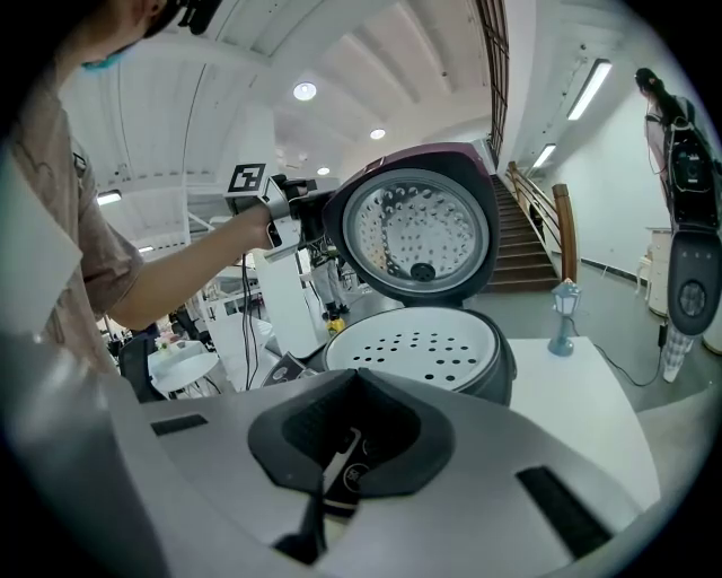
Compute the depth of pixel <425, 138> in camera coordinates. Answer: 507.3 cm.
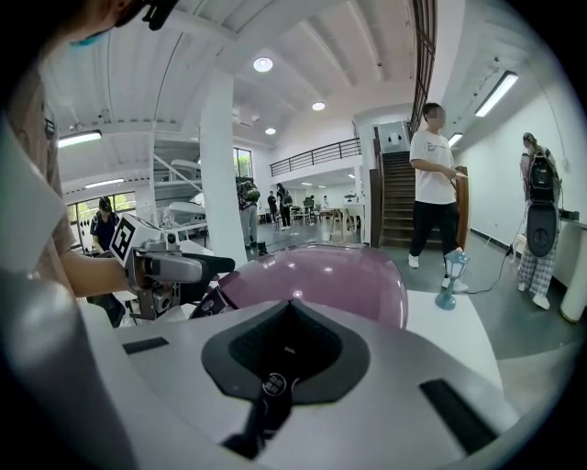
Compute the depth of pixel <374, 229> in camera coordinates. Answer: 209.7 cm.
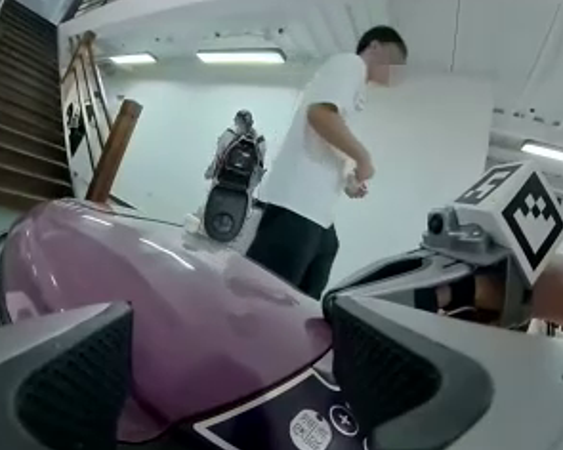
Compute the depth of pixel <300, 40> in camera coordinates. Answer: 272.3 cm.
